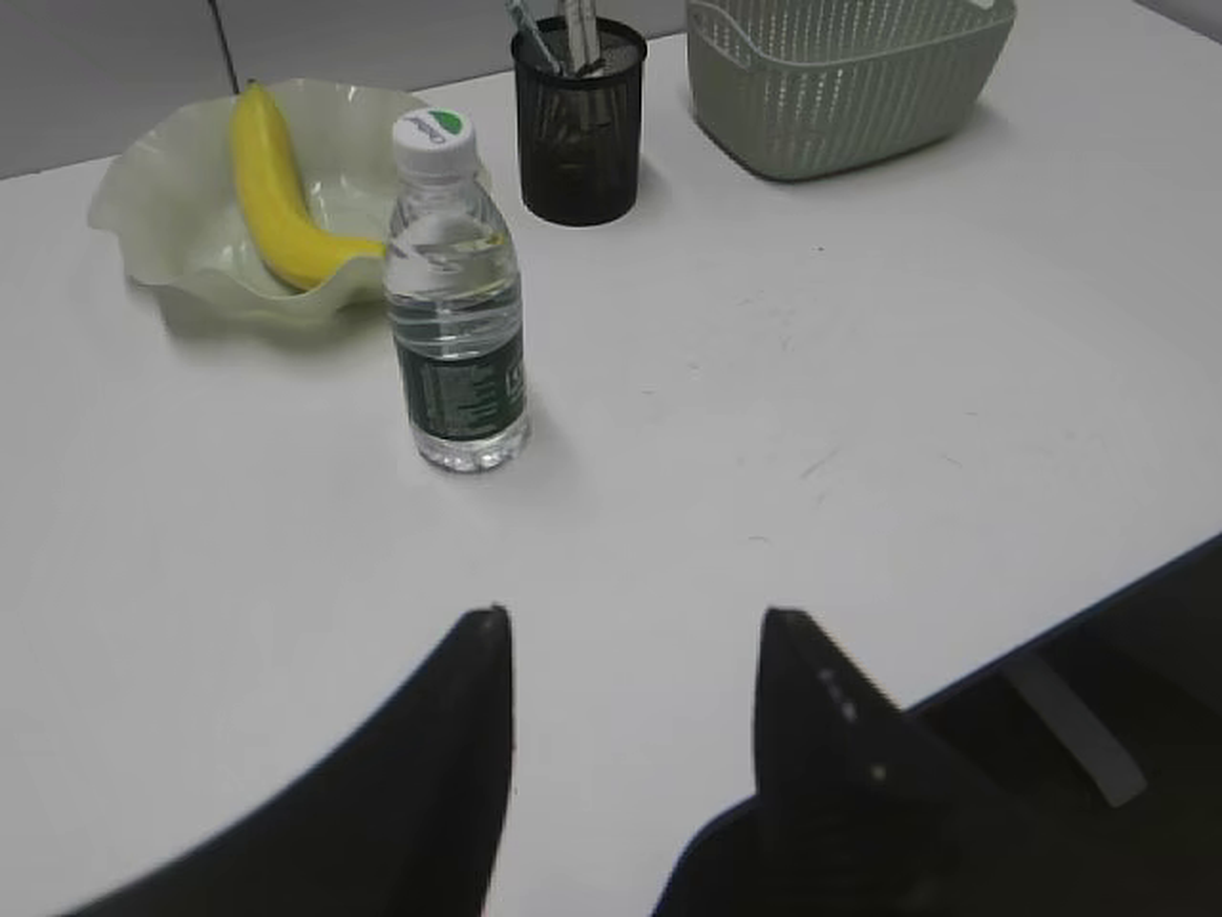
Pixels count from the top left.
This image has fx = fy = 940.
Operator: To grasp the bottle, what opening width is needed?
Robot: About 53 millimetres
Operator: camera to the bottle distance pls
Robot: About 365 millimetres
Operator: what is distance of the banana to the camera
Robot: About 519 millimetres
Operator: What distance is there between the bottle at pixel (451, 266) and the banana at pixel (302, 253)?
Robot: About 190 millimetres
